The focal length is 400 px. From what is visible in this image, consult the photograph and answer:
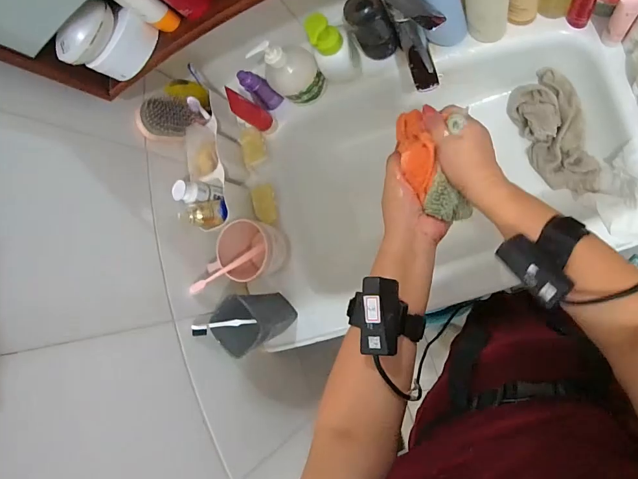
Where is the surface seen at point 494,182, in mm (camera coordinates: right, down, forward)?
(173, -58, 368)

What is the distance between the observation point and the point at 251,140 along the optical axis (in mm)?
681

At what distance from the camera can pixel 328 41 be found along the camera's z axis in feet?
1.825

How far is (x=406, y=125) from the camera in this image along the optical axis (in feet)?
1.428

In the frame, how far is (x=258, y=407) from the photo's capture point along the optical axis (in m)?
0.634

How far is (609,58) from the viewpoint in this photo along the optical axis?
1.591 ft

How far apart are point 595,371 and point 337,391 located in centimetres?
25.8

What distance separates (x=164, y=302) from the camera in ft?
1.707

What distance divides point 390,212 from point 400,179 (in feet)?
0.124

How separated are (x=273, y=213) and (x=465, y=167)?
36.2cm

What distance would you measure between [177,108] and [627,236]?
28.15 inches

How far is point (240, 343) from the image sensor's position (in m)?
0.592

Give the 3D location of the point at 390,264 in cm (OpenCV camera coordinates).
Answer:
(7.2, 2.5, 40.0)

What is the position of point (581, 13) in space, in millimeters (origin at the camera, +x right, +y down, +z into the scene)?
(393, -382, 468)

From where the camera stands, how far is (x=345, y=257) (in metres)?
0.677

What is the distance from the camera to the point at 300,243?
69.5 cm
